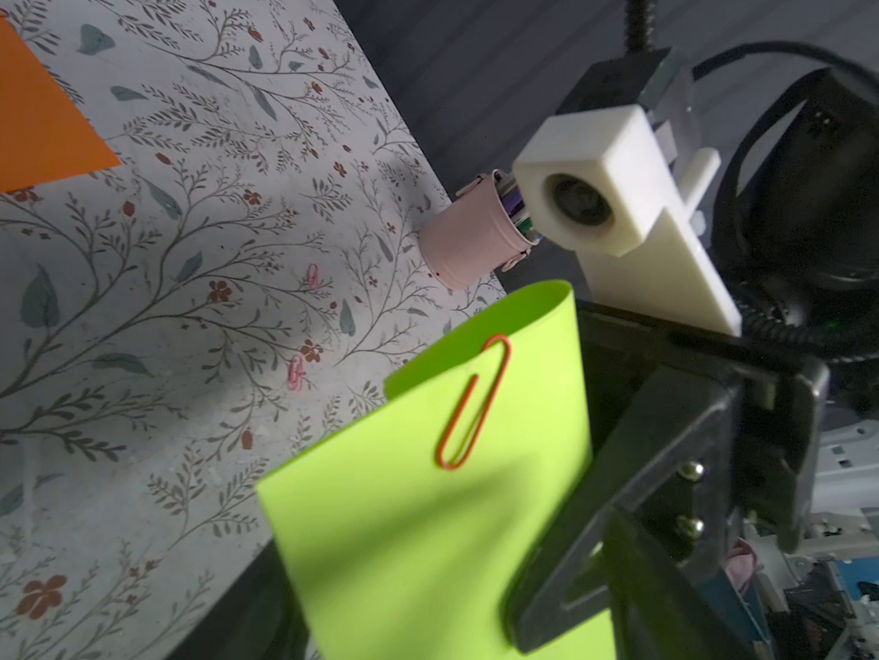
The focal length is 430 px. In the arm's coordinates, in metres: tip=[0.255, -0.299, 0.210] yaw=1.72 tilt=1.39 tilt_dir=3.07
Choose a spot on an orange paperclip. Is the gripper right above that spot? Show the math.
Orange paperclip: at (472, 403)
Where the gripper would land: (102, 651)
Gap right in the image ≈ -0.019 m, ignoring height (the point only appears right of the landing spot because of the viewpoint)
Gap up in the image ≈ 0.012 m
Image right, in the arm's axes = (cos(yaw), sin(yaw)) = (cos(1.72), sin(1.72)) = (-0.149, 0.989)
Image up, in the arm's axes = (-sin(yaw), cos(yaw)) = (-0.989, -0.149)
Move = gap right × image right + gap up × image up = -0.019 × (-0.149, 0.989) + 0.012 × (-0.989, -0.149) = (-0.009, -0.021) m
Goal = tip + move = (0.255, -0.299) + (-0.009, -0.021) = (0.246, -0.320) m
Length of the move = √((-0.009)² + (-0.021)²) = 0.023 m
Lined up (within 0.02 m)? 0.023 ≥ 0.02, so no
